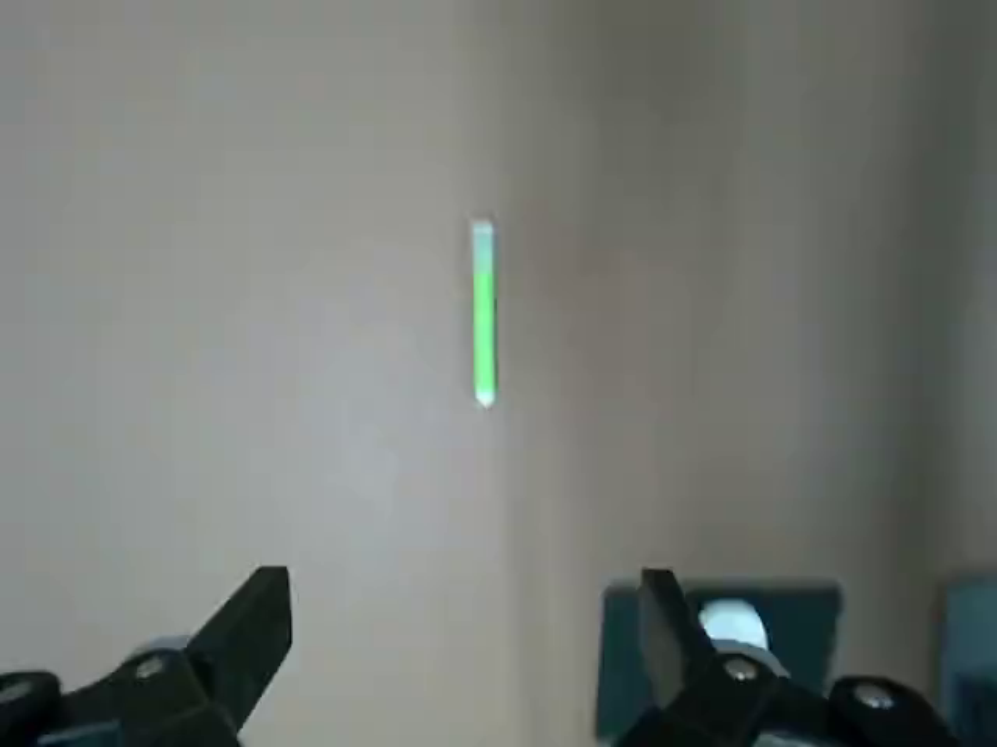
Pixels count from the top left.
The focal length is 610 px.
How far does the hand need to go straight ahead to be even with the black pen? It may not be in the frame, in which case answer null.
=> null
